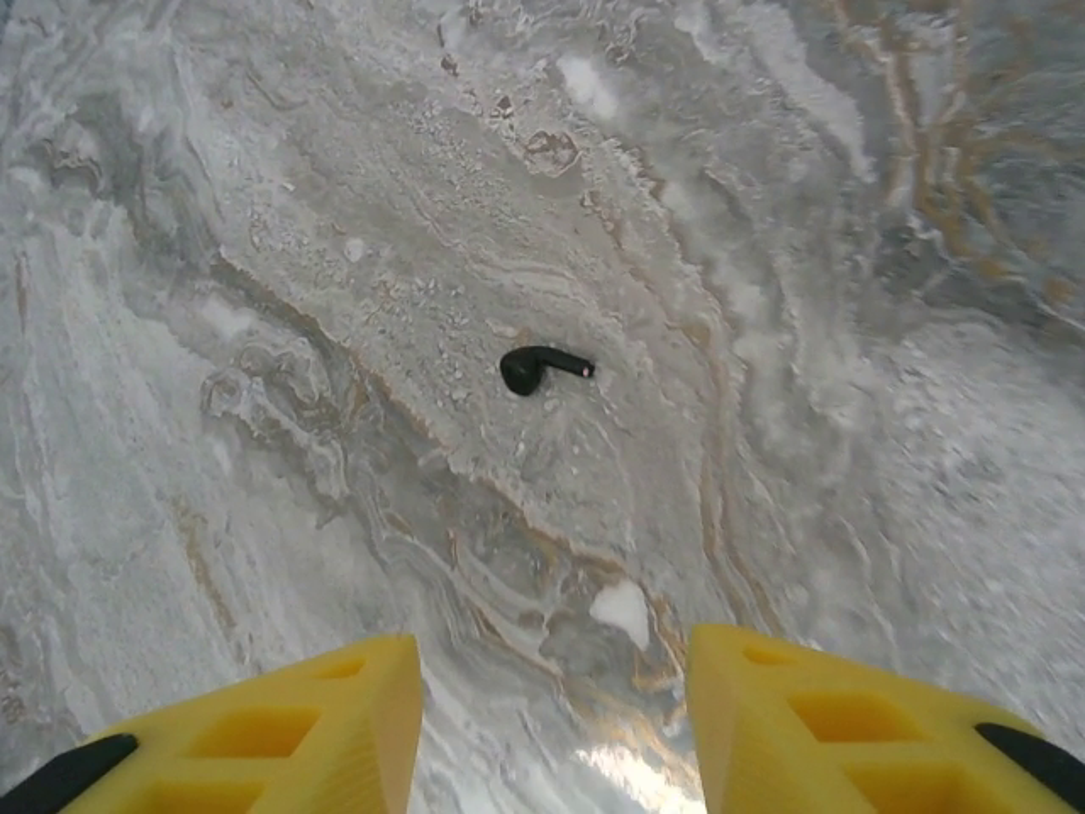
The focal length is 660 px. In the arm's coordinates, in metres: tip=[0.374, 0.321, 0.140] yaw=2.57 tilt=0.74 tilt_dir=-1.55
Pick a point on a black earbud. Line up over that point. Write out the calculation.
Black earbud: at (526, 363)
Spot straight below the gripper: (730, 575)
Error right in the picture ≈ -0.062 m
Error up in the picture ≈ 0.070 m
Picture right, in the arm's axes = (cos(yaw), sin(yaw)) = (cos(2.57), sin(2.57)) = (-0.841, 0.541)
Picture up, in the arm's axes = (-sin(yaw), cos(yaw)) = (-0.541, -0.841)
Move = error right × picture right + error up × picture up = -0.062 × (-0.841, 0.541) + 0.070 × (-0.541, -0.841) = (0.014, -0.092) m
Goal = tip + move = (0.374, 0.321) + (0.014, -0.092) = (0.388, 0.229) m
Length of the move = √(0.014² + (-0.092)²) = 0.093 m
Lined up to begin with (within 0.02 m)? 0.093 ≥ 0.02, so no
